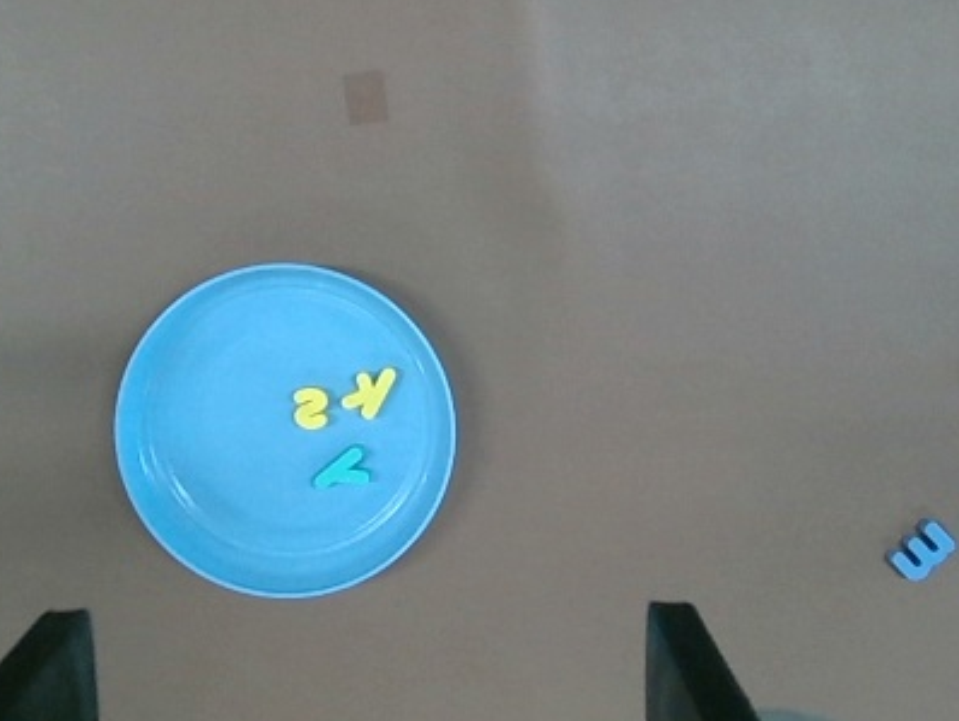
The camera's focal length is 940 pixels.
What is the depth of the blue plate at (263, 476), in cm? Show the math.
True span ≈ 19.6 cm
Edges: (116, 430), (454, 430)
Span in pixels = 454 − 116 = 338 px
Depth = focal length × true span ÷ span in pixels = 940 × 19.6 ÷ 338 = 54.5 cm
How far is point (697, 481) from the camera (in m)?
0.573
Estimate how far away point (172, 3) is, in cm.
54.2
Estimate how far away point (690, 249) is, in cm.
56.1
